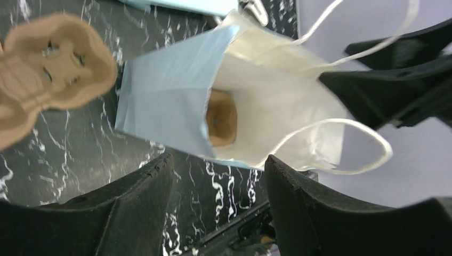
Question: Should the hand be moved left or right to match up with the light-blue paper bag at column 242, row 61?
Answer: Right.

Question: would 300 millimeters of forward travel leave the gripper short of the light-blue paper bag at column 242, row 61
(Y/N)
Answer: N.

